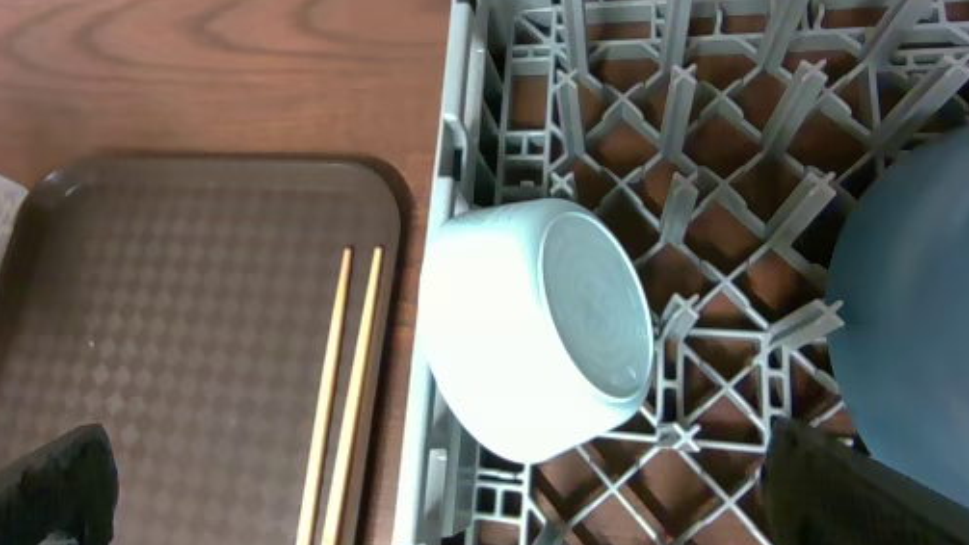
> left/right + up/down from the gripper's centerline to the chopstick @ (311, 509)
That's 7.8 cm left and 21.3 cm down.
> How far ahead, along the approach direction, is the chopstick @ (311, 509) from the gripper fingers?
Looks like 18.9 cm.
